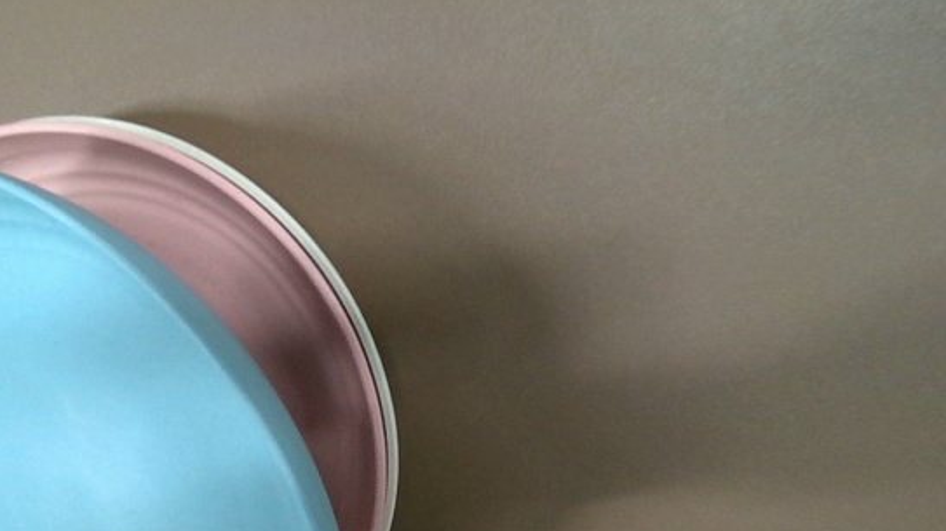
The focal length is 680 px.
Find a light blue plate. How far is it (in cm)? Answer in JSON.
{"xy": [40, 458], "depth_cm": 19.4}
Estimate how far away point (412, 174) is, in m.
0.20
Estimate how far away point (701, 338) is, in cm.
19.5
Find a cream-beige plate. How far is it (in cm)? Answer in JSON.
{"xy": [387, 443], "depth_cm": 20.1}
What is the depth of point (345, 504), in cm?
19.9
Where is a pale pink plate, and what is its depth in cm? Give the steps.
Pixel: (277, 340)
Opposite edges: (45, 119), (398, 468)
Apparent span = √((398 − 45)² + (468 − 119)²) = 496 px
Actual span ≈ 14.7 cm
Distance = focal length × actual span / apparent span = 680 × 14.7 / 496 = 20.2 cm
